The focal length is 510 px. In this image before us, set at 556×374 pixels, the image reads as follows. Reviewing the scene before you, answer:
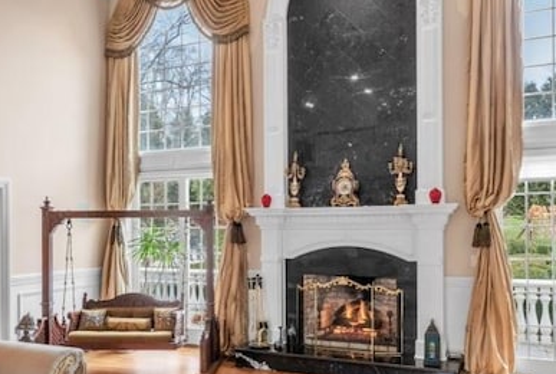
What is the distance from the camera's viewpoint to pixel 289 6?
5972 mm

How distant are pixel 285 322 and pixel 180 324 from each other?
3.84 feet

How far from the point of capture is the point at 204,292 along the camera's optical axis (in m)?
6.38

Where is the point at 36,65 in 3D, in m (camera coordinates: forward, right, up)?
(5.94, -2.78, 1.39)

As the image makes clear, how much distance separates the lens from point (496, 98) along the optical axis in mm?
5009

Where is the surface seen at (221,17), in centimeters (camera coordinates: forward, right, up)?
(626, -67, 199)

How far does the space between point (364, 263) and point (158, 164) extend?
10.1 ft

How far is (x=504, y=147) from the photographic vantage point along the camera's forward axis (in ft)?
16.2

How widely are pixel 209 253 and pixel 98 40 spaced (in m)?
3.48

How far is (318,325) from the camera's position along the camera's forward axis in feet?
18.2

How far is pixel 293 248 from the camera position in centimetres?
568

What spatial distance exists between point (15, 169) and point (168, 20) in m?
2.79

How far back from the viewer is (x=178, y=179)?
265 inches

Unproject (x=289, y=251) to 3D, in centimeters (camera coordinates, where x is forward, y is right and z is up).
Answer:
(570, 12, -72)

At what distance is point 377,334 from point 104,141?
4296mm

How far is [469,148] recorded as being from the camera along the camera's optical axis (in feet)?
16.5

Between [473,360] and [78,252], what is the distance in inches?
186

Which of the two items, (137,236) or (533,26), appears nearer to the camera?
(533,26)

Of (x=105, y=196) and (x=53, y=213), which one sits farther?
(x=105, y=196)

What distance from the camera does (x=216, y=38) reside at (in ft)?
20.7
